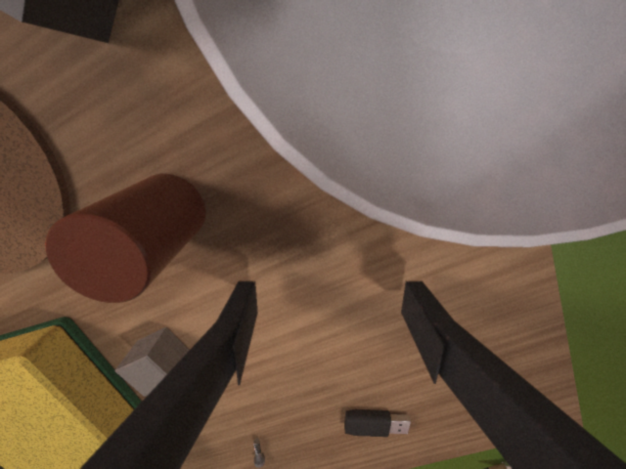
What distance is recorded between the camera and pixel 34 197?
12.7 cm

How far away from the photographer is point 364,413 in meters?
0.180

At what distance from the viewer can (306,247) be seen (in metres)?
0.138

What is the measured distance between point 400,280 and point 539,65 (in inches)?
3.80

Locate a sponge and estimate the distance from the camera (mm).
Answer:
[57, 397], 143 mm

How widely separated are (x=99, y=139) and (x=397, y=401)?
205 millimetres

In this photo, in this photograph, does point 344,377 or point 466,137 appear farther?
point 344,377

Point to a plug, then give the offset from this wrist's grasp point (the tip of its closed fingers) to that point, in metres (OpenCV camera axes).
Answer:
(375, 423), offset (0.029, 0.085, 0.046)

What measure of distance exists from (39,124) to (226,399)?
168 mm

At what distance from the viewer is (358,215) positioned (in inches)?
5.15

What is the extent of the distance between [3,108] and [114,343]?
12.1 centimetres

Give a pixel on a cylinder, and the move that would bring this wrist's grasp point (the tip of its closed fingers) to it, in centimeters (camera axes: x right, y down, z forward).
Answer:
(125, 237), offset (-6.0, -2.7, -4.8)

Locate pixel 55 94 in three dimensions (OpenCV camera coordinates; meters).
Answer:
(-0.098, -0.053, 0.113)

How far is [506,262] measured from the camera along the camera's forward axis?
13.9 centimetres

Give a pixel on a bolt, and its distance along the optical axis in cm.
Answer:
(259, 455), 19.9 cm

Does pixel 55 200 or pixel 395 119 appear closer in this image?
pixel 395 119

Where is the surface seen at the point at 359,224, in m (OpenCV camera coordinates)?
(0.021, -0.005, 0.132)

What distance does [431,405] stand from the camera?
0.182 m

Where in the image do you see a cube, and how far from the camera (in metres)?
(151, 360), 0.142 metres

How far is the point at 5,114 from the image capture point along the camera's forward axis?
0.370 ft

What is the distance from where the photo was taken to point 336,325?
157 mm

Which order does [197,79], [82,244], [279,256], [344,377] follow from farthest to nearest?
[344,377] > [279,256] > [197,79] > [82,244]
